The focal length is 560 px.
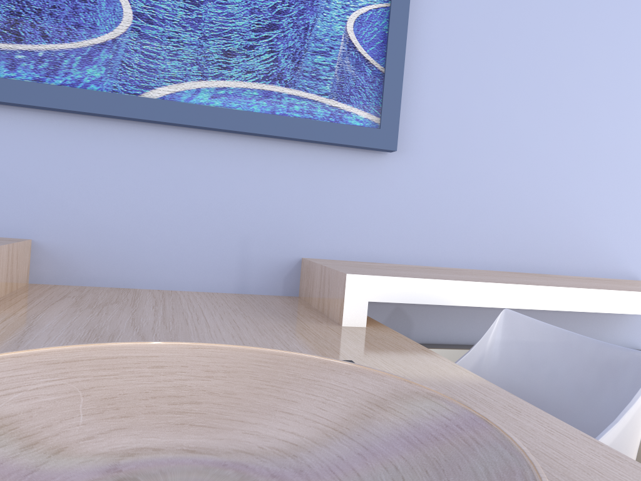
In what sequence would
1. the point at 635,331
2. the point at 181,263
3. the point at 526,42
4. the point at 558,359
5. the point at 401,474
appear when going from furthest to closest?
the point at 635,331
the point at 526,42
the point at 181,263
the point at 558,359
the point at 401,474

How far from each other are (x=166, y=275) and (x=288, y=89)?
65 cm

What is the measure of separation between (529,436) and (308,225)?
3.72 feet

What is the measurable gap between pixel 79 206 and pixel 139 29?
0.51 meters

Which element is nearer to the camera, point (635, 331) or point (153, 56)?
point (153, 56)

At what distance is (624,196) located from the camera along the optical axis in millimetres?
2022

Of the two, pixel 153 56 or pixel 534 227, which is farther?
pixel 534 227

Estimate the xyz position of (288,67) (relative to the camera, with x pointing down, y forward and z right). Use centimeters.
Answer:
(-50, 161, -9)

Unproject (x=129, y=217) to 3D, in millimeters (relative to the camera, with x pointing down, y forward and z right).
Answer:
(-67, 1589, -547)

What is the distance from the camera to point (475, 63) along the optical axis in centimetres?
184

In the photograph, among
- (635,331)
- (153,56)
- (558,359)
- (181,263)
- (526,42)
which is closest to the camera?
(558,359)

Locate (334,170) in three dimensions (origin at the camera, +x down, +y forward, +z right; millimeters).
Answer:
(-218, 1738, 44)

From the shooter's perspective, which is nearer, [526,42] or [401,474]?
[401,474]

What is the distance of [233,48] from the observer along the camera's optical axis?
61.9 inches

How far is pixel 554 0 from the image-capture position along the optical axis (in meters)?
1.91

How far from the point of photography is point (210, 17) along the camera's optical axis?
1551mm

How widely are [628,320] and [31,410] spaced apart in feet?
6.91

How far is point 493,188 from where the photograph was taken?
1884 millimetres

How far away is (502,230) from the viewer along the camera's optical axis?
74.9 inches

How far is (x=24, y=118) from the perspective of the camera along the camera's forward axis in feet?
4.94

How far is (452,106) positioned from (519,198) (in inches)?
15.7

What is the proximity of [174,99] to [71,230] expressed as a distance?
1.52ft

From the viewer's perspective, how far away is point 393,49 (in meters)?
1.69
